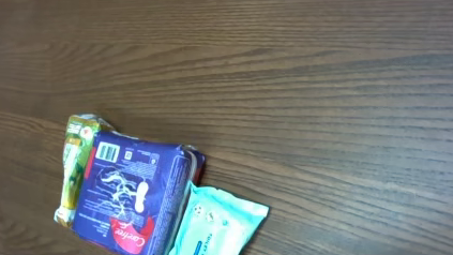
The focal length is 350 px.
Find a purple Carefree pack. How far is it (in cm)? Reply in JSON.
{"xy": [141, 171], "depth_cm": 35.7}
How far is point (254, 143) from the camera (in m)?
0.367
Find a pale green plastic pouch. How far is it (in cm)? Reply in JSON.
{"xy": [222, 216], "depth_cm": 34.3}
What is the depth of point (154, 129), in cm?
42.9
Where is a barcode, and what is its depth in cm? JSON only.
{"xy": [107, 150], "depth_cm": 38.4}
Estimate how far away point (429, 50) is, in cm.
30.4
